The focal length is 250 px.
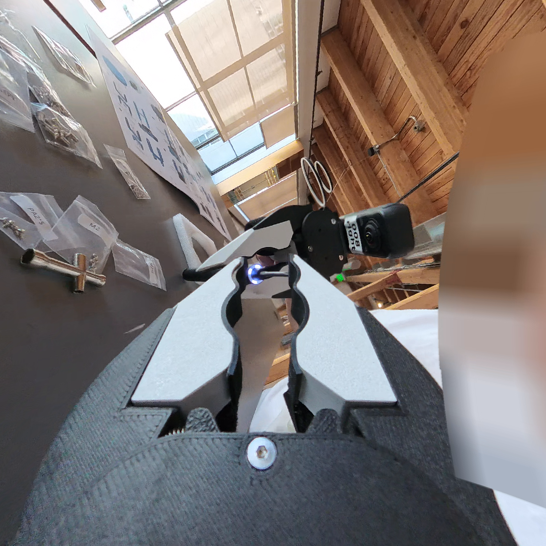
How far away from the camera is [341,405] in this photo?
0.06 meters

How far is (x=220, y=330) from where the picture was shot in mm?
83

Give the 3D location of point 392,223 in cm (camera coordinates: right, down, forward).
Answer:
(9.4, -3.8, 19.8)

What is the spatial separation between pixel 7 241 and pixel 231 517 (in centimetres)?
17.2

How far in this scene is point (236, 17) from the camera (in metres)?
3.32

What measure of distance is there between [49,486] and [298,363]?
60 mm

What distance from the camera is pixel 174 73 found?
12.360 feet

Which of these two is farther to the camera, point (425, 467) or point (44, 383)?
point (44, 383)

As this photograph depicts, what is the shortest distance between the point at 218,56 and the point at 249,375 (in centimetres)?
468.7

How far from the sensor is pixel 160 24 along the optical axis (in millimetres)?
3160

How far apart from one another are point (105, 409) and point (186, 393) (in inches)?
0.78

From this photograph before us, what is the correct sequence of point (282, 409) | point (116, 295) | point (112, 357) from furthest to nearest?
point (282, 409) → point (116, 295) → point (112, 357)

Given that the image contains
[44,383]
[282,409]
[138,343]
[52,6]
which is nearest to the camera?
[138,343]

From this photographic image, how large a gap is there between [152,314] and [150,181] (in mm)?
236

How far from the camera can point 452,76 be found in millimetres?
2570

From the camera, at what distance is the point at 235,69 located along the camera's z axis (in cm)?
397.4

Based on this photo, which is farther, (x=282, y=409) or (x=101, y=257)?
(x=282, y=409)

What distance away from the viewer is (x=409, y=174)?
12.358ft

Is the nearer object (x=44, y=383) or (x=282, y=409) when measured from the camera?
(x=44, y=383)

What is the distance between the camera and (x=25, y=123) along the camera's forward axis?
0.573 feet

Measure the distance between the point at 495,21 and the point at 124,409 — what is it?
10.853 feet

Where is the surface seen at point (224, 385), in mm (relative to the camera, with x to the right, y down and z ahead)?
(-14, 32, 70)

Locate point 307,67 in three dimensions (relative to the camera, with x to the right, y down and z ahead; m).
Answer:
(0.581, -3.508, 4.381)
